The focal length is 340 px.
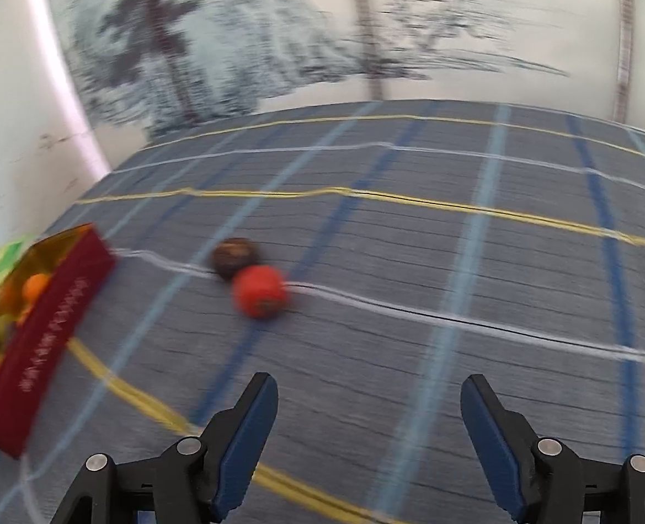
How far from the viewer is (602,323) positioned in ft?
0.454

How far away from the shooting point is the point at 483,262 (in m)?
0.197

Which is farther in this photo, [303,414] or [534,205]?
[534,205]

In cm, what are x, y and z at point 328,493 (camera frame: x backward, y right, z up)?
(-11.9, -0.1, -9.6)

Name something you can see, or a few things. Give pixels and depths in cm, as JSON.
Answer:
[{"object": "grey-blue checked worktop", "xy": [531, 300], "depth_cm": 16.5}, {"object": "dark brown wrinkled round fruit", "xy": [235, 256], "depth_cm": 23.1}, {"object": "small round red fruit", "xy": [260, 293], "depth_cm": 19.0}]

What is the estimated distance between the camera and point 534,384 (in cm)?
12.9

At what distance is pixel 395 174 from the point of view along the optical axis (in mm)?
305

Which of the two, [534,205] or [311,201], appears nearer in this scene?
[534,205]

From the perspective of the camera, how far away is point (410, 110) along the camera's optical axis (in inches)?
17.83

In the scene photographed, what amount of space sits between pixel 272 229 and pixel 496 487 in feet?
0.806

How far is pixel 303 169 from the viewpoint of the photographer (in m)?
0.357

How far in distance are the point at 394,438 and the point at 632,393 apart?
12.3cm

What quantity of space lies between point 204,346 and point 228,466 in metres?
0.141

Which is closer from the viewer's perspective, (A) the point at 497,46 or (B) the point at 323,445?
(B) the point at 323,445

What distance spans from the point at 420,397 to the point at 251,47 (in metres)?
0.765

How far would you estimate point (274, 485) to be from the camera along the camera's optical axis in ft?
0.413

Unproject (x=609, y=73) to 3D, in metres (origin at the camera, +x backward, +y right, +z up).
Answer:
(-0.372, 0.492, 0.360)

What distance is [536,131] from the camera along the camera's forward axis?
0.339 meters
